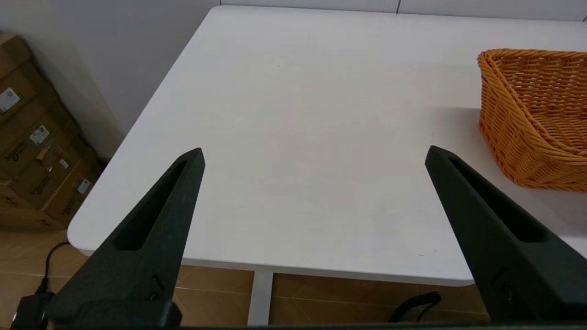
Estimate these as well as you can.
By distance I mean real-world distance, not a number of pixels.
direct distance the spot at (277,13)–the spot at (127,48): 457 millimeters.
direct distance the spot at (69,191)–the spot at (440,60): 1316 millimeters.
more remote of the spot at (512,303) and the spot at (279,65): The spot at (279,65).
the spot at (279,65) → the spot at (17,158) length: 949 millimeters.
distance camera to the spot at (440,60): 526 millimeters.
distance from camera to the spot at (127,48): 806 millimeters.
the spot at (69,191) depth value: 1130 millimeters.
